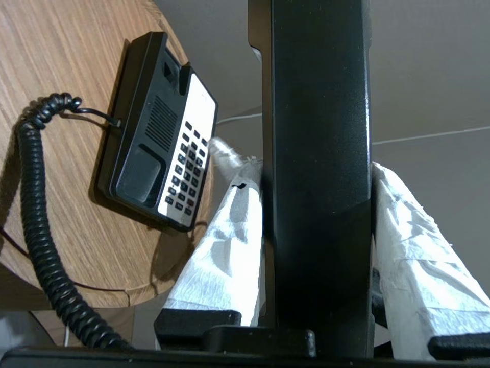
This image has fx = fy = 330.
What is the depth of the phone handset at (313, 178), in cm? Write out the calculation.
True span: about 3.7 cm
Edges: (263, 179), (370, 177)
Apparent span = sqrt((370 - 263)^2 + (179 - 177)^2) = 107 px
Depth = focal length * true span / apparent span = 330 * 3.7 / 107 = 11.4 cm
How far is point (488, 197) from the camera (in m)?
0.942
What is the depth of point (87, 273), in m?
0.320
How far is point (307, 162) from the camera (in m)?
0.115
